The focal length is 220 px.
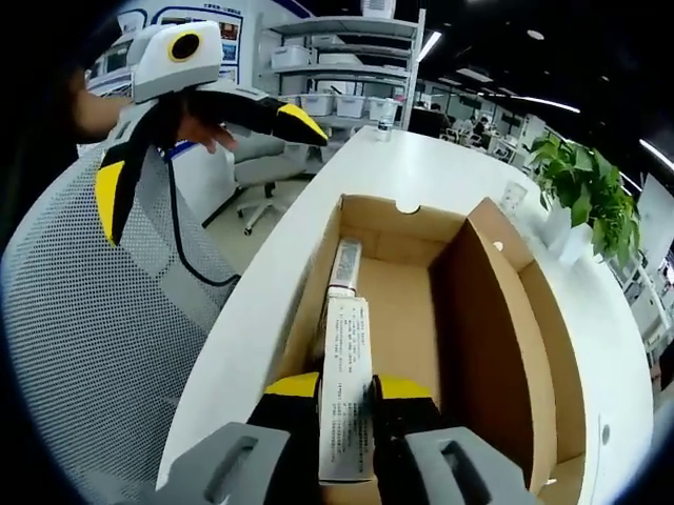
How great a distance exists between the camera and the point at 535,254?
367 millimetres

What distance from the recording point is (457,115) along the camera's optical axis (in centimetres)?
419.7

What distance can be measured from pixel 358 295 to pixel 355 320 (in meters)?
0.113

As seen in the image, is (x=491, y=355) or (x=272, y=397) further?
(x=491, y=355)

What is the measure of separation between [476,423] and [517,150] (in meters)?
5.804

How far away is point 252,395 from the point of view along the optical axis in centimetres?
16.3

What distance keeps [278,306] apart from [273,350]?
5.3cm

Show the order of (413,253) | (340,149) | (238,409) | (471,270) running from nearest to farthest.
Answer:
(238,409) → (471,270) → (413,253) → (340,149)

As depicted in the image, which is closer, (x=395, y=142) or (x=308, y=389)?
(x=308, y=389)

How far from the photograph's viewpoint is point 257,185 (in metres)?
1.333

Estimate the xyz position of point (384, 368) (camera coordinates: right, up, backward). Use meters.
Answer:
(0.035, -0.092, -0.192)

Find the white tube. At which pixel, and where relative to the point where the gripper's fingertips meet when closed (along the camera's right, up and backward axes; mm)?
[345, 395], offset (-12, -8, 26)

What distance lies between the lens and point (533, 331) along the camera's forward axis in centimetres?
19.0

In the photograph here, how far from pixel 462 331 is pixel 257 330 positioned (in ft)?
0.687

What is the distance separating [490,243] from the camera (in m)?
0.231

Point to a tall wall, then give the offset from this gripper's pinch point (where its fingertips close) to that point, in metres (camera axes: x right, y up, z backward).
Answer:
(479, 326), offset (0.109, 0.005, -0.045)

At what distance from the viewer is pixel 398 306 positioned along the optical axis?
24.4cm

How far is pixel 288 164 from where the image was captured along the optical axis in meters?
1.445

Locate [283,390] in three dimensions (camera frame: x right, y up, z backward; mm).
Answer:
(-28, -53, -86)
